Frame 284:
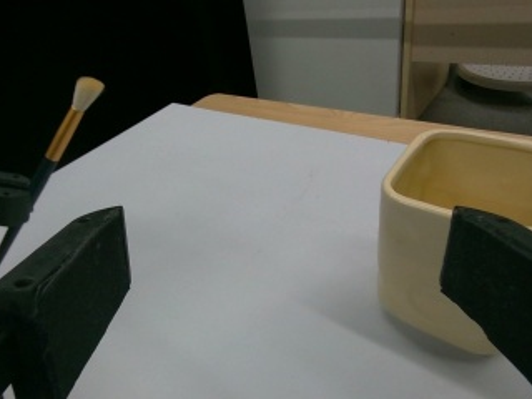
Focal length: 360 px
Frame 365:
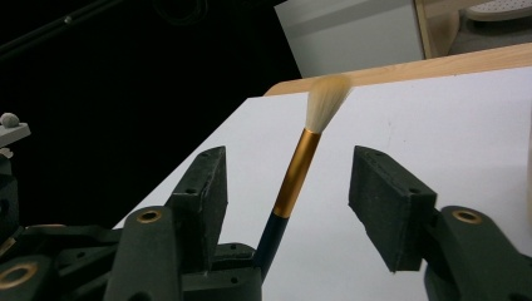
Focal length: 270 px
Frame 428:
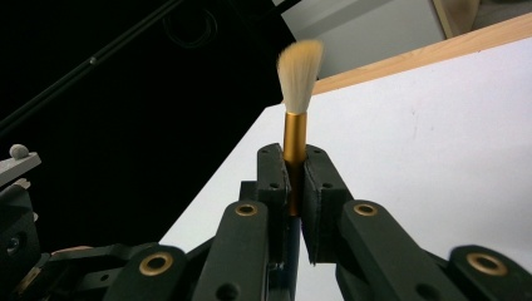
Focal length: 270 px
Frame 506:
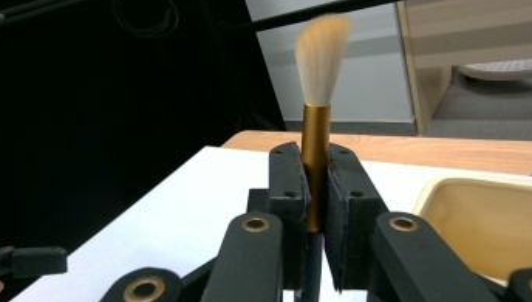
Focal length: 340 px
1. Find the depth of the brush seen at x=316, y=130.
Looks like 0.094 metres.
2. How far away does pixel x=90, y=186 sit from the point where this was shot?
Somewhere near 1.326 metres.
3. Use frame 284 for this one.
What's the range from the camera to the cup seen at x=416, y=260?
The cup seen at x=416, y=260 sits about 0.199 metres away.
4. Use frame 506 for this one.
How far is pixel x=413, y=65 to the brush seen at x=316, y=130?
Approximately 1.457 metres.
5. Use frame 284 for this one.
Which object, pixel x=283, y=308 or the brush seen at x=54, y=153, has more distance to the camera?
The farther one is pixel x=283, y=308.
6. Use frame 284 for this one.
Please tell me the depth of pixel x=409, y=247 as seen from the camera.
0.197 metres or so.
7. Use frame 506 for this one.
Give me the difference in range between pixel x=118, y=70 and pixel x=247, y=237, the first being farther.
Pixel x=118, y=70 sits 1.312 metres further back.
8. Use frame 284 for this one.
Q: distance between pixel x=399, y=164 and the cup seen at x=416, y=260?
About 0.055 metres apart.
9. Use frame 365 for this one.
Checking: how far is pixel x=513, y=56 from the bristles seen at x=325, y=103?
Just about 0.402 metres.
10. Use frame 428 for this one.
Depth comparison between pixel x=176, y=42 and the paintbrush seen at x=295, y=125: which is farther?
It would be pixel x=176, y=42.
